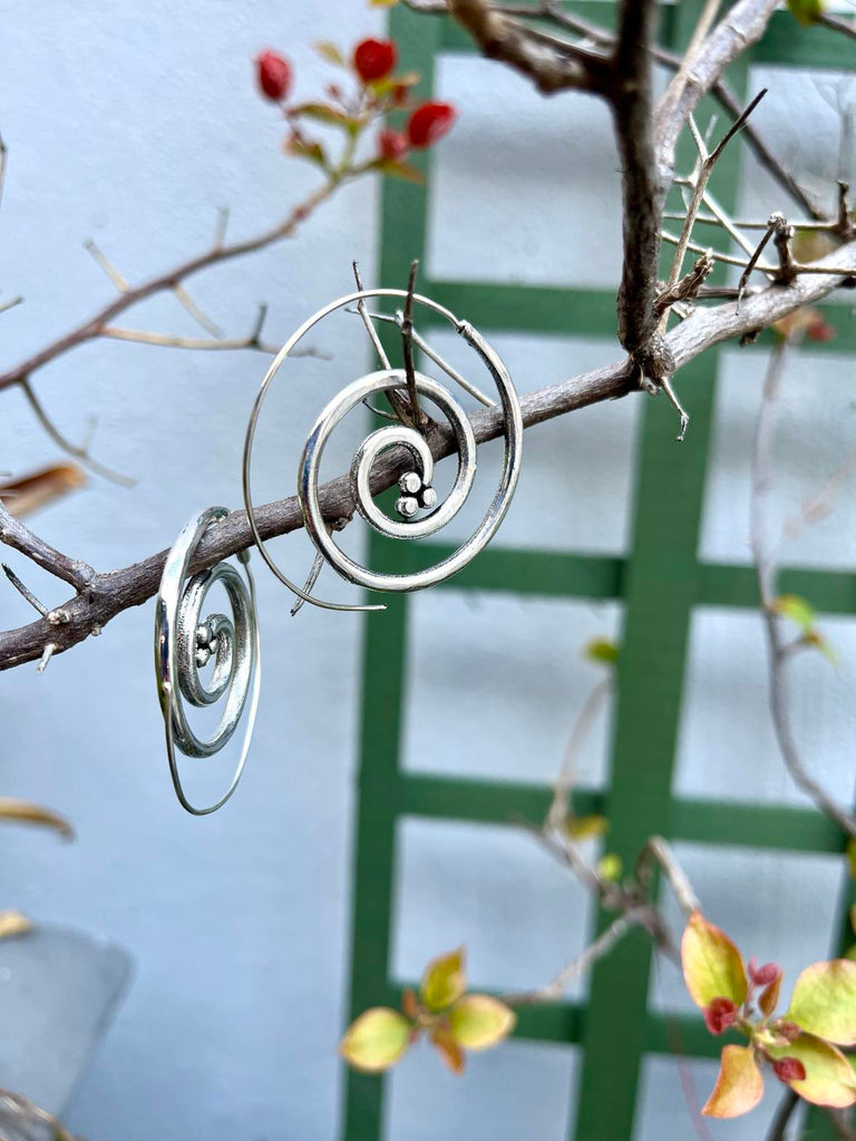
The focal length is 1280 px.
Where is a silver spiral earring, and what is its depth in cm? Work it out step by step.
Pixel: (387, 439)
Edge pixels: (350, 608), (439, 304)
Apparent span = sqrt((439 - 350)^2 + (608 - 304)^2) = 317 px
Real span ≈ 3.9 cm
Distance from the camera = focal length * real span / apparent span = 1280 * 3.9 / 317 = 15.7 cm
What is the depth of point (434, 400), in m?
0.158
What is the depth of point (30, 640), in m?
0.168
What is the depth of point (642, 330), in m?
0.156
